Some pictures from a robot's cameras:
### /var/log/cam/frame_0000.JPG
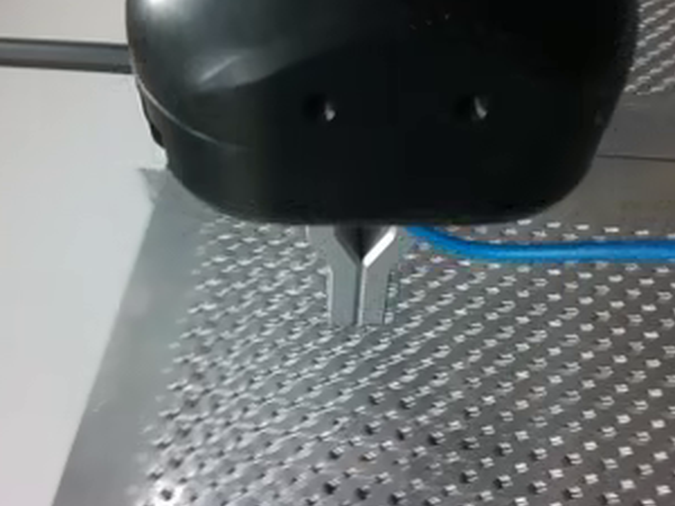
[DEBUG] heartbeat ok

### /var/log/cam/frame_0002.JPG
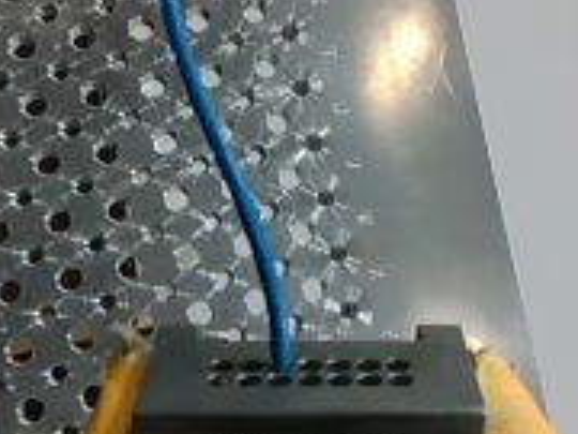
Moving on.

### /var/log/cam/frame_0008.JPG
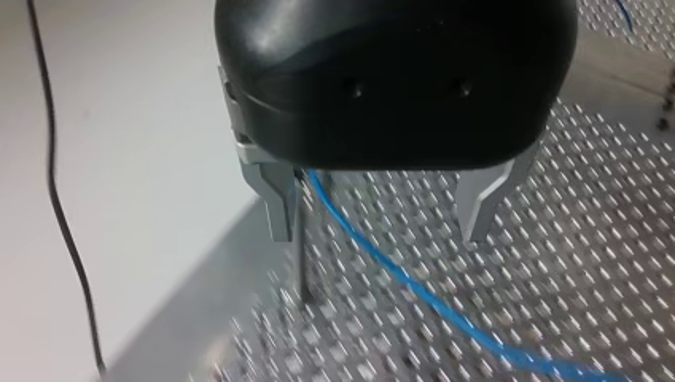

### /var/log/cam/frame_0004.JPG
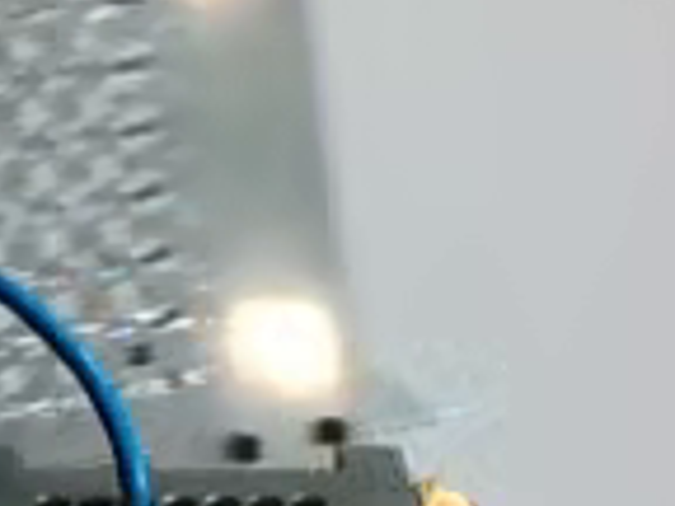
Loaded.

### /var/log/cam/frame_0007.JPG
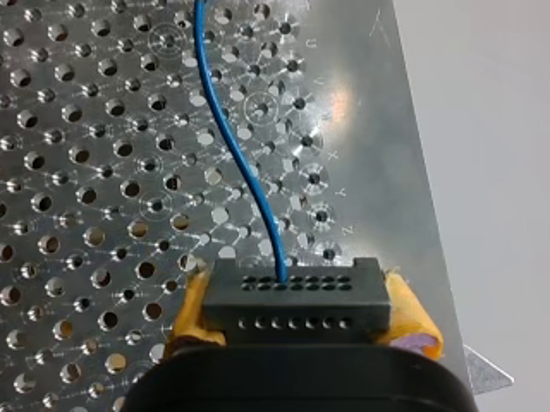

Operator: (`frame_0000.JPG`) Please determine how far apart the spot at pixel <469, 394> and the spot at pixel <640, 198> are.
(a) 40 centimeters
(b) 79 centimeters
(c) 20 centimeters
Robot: c
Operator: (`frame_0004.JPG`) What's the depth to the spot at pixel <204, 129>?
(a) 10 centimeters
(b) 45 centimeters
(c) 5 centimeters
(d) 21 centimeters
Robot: b
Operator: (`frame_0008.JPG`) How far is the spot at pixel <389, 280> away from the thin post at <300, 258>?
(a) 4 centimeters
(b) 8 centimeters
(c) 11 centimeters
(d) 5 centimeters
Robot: b
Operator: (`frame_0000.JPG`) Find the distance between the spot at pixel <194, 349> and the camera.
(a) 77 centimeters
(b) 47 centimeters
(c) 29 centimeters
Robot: b
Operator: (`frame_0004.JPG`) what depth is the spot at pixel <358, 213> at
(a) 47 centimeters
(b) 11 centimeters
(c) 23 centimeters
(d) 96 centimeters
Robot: a
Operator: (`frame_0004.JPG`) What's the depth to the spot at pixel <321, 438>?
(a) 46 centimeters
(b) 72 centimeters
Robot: a
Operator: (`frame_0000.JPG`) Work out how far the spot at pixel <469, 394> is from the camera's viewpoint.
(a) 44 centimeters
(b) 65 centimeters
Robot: a
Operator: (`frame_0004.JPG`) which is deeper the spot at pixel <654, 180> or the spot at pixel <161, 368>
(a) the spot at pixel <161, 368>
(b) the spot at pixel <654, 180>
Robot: b
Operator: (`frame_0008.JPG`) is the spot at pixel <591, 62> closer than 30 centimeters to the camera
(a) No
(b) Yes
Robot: a
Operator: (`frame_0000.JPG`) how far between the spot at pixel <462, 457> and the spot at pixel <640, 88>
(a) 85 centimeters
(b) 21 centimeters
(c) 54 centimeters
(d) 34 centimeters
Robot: d
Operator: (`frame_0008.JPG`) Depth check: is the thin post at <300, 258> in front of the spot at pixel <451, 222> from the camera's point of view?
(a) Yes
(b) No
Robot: a
